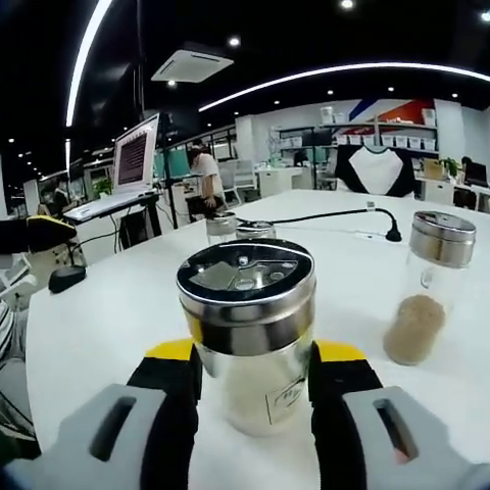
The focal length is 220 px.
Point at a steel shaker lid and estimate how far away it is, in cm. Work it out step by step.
Location: (258, 270)
Endpoints: (176, 276), (313, 266)
Apparent size = sqrt((313 - 176)^2 + (276 - 266)^2) = 137 px
Real size ≈ 5.1 cm
Distance from the camera = focal length * real size / apparent size = 220 * 5.1 / 137 = 8.2 cm
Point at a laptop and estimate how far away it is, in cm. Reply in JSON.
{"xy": [136, 145], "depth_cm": 59.1}
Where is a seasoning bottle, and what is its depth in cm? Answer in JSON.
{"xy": [412, 322], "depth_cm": 12.3}
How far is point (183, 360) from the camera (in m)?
0.077
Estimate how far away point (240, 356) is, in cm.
6.9
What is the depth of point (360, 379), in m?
0.063
